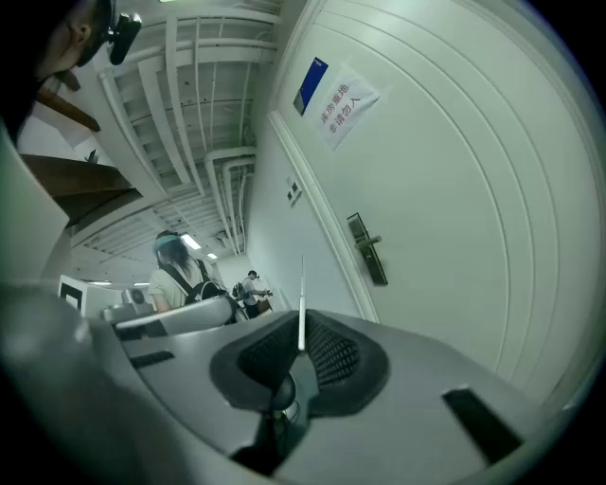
Between the lock located at (368, 249) and point (204, 184), what's the distance? Reply in plain English.
Somewhere around 207.2 centimetres.

So how far away from us is point (368, 293) in this picture? Reply in plain English.
It's about 67.0 centimetres away.

Which is the more distant of point (425, 314) and point (311, 300)? Reply in plain English.
Point (311, 300) is deeper.

Work out how much farther point (206, 188) lies from the camera than point (382, 170) does. Reply in plain English.
That's about 134.6 centimetres.

